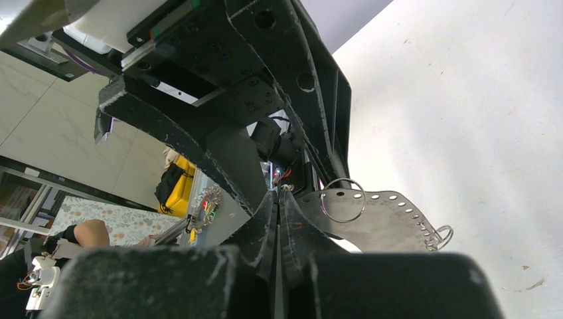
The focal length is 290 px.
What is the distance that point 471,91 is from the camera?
406 millimetres

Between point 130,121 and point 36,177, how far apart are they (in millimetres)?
2707

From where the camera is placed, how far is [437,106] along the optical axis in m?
0.44

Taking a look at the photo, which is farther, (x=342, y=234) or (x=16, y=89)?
(x=16, y=89)

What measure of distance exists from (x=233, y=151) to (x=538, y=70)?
0.40m

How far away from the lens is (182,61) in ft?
0.43

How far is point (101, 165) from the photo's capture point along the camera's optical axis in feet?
8.19

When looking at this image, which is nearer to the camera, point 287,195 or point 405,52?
point 287,195

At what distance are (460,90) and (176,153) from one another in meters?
2.73

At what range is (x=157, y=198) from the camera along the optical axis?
2.64 metres

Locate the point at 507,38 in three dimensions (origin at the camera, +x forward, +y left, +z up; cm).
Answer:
(39.9, -31.7, 17.3)

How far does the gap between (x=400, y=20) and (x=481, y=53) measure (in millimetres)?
222

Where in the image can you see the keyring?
(343, 201)

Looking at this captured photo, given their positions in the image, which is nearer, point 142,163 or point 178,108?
point 178,108

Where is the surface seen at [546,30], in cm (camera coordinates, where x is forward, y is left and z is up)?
(36.6, -33.9, 16.9)

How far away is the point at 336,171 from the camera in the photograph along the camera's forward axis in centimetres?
15.5

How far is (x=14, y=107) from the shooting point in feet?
7.24

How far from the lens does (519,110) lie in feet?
1.14
